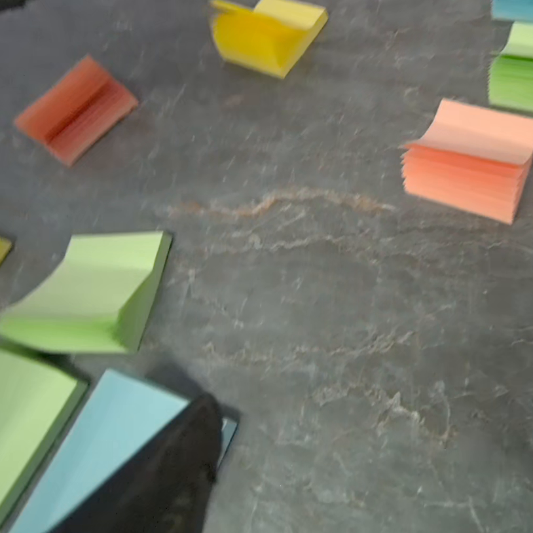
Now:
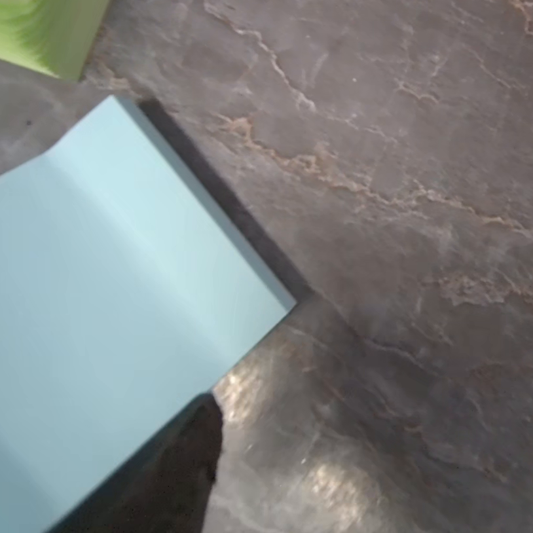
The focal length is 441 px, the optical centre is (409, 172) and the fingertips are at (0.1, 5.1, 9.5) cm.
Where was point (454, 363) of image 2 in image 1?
[325, 439]
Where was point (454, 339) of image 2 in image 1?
[323, 425]
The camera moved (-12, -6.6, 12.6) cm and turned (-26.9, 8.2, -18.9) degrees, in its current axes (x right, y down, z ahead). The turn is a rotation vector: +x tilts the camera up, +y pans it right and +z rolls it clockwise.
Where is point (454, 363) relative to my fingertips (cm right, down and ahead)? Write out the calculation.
Match in image 1: (325, 439)
Lens distortion: small
Without the rotation = (325, 439) rotated by (26.9, -8.2, 18.9) degrees = (230, 168)
Shift in x = 230 - 454 = -224 px
Pixels from centre = 230 - 409 = -179 px
Depth = (focal length × move right - pixels from centre × move ahead) / shift = (441 × (-12) - (-179) × 12.6) / (-224) = (-5292 - (-2255.4)) / (-224) = -3036.6 / (-224) = 13.6 cm
Right of the camera ≈ 1.4 cm
Down from the camera ≈ 5.4 cm
Offset = (right, down, depth) - fingertips = (1.4, 5.4, 13.6) - (0.1, 5.1, 9.5) = (1.3, 0.3, 4.1) cm
Between the fingers? no
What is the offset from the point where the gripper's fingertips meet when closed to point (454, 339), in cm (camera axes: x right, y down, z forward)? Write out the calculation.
Match in image 1: (323, 425)
Lens distortion: small
Without the rotation = (323, 425) rotated by (26.9, -8.2, 18.9) degrees = (230, 157)
Shift in x = 230 - 454 = -224 px
Pixels from centre = 230 - 409 = -179 px
Depth = (focal length × move right - pixels from centre × move ahead) / shift = (441 × (-12) - (-179) × 12.6) / (-224) = (-5292 - (-2255.4)) / (-224) = -3036.6 / (-224) = 13.6 cm
Right of the camera ≈ 1.4 cm
Down from the camera ≈ 4.8 cm
Offset = (right, down, depth) - fingertips = (1.4, 4.8, 13.6) - (0.1, 5.1, 9.5) = (1.3, -0.3, 4.1) cm
Between the fingers? no
